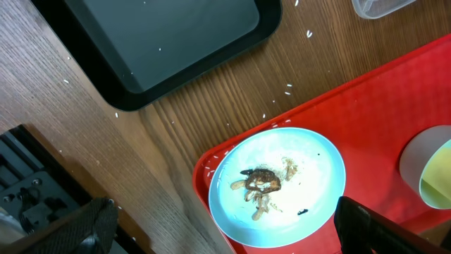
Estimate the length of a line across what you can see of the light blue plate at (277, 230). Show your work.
Real span ≈ 18.4 cm
Edge pixels: (211, 209), (344, 165)
Span in pixels = √((344 − 211)² + (209 − 165)²) = 140 px
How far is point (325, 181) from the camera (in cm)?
32.0
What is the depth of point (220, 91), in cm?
26.9
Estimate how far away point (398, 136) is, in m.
0.32
